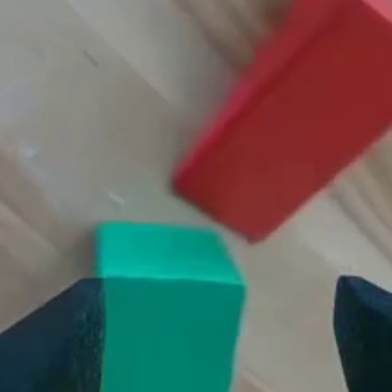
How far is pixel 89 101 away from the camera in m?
0.137

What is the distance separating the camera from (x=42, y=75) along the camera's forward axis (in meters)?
0.133

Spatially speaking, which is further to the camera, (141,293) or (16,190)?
(16,190)

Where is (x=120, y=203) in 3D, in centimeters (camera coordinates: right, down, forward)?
(-1.9, 0.2, 14.6)

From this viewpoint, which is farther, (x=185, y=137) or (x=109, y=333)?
(x=185, y=137)

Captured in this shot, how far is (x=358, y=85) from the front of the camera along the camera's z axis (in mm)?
124

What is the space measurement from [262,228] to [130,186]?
0.035m

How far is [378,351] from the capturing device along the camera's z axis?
0.293 feet

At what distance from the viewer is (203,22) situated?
136mm

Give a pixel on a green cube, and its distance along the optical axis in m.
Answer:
[165, 313], 0.119 m

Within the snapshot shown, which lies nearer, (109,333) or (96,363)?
(96,363)

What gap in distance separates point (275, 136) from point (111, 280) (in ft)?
0.161

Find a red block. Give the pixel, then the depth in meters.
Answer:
[311,96], 0.127 meters

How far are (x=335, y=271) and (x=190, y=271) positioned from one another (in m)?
0.057

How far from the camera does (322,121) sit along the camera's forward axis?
0.427 feet

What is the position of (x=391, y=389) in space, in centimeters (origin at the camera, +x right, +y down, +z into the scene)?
(2.8, 2.8, 8.6)

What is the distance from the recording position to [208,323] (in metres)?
0.121

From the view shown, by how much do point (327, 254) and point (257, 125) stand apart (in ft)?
0.158

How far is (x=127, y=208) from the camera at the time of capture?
146 mm
